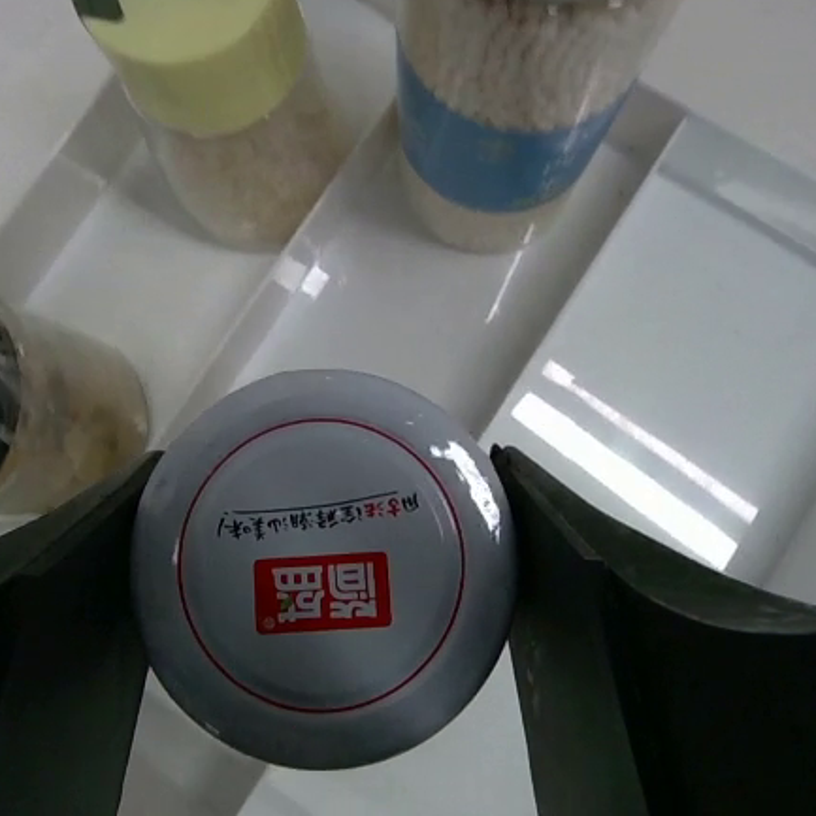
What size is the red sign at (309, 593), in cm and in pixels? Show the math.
Physical size ≈ 1.9 cm
Endpoints: (256, 597), (389, 589)
Size in pixels = √((389 − 256)² + (597 − 589)²) = 133 px
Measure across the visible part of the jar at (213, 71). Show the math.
Physical size ≈ 4.5 cm
Endpoints: (130, 98), (308, 42)
Size in pixels = √((308 − 130)² + (98 − 42)²) = 187 px
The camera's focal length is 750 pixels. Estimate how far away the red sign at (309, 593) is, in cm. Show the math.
Depth = focal length × physical size / size in pixels = 750 × 1.9 / 133 = 10.7 cm
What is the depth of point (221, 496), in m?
0.109
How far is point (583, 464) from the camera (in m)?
0.243
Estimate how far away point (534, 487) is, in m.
0.117
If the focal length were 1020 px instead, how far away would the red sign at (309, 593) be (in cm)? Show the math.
Depth = focal length × physical size / size in pixels = 1020 × 1.9 / 133 = 14.6 cm
